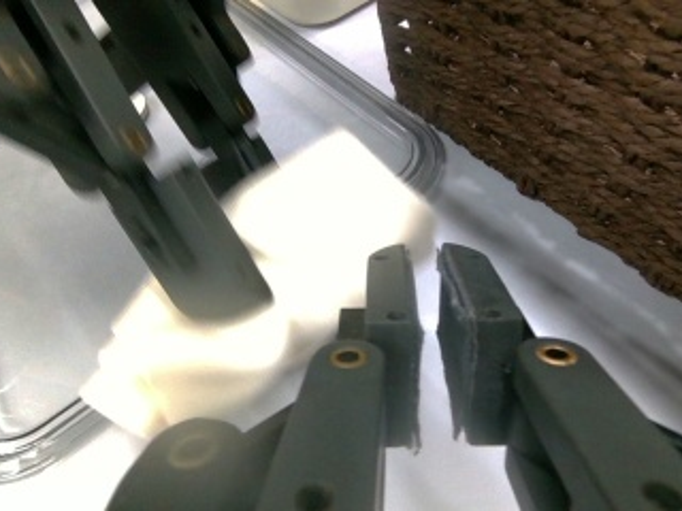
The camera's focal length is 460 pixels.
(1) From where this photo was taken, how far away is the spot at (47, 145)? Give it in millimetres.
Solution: Close to 94 mm.
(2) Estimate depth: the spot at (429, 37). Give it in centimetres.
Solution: I'd say 16.8 cm.
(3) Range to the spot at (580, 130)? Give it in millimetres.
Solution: 134 mm from the camera.
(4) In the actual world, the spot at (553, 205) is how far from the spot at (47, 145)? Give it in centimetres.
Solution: Somewhere around 14.7 cm.
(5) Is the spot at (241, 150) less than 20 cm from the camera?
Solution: Yes.
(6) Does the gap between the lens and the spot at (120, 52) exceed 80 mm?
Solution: Yes.
